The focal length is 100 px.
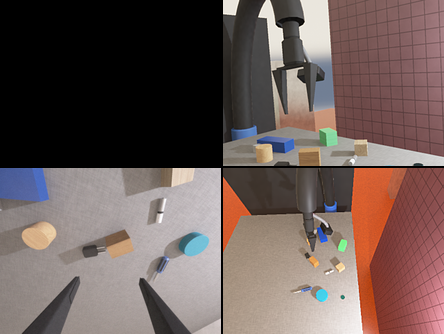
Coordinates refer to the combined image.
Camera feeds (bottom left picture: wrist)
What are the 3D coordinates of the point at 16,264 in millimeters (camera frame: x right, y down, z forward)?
(-220, 31, 230)

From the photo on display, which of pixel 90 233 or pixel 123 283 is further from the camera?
pixel 123 283

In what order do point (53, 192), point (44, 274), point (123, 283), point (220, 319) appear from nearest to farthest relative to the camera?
point (53, 192), point (44, 274), point (123, 283), point (220, 319)

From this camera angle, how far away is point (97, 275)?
0.276m

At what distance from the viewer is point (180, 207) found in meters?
0.197

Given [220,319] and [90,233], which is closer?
[90,233]

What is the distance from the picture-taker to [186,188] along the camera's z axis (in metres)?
0.180

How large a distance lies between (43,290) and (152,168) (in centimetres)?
38.4

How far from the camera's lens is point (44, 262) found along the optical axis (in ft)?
0.770

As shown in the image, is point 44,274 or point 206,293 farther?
point 206,293

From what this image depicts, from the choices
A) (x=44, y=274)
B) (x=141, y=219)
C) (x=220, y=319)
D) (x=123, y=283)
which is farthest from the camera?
(x=220, y=319)

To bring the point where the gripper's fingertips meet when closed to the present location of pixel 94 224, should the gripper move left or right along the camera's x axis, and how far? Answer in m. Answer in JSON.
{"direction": "left", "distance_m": 0.030}

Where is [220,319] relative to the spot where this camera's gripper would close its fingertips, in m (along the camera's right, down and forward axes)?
(0.622, 0.358, 0.454)

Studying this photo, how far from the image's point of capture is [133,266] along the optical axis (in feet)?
0.890

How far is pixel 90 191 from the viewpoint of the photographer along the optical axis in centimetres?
16.7

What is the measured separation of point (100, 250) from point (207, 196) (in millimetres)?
240

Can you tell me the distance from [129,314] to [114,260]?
0.988 ft

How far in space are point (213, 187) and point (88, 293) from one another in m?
0.388

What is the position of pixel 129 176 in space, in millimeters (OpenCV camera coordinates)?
(30, -122, 162)

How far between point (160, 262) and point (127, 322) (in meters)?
0.361

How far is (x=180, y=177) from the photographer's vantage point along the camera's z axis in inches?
5.66

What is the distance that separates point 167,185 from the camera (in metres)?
0.156

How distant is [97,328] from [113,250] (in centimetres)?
46.2

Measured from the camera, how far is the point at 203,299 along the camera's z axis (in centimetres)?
41.6

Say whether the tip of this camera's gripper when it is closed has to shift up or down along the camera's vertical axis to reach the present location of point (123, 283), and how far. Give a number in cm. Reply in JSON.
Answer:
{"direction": "down", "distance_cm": 6.8}

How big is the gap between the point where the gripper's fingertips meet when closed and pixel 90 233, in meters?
0.129

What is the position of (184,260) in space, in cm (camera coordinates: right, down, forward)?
(21.0, 2.6, 27.9)
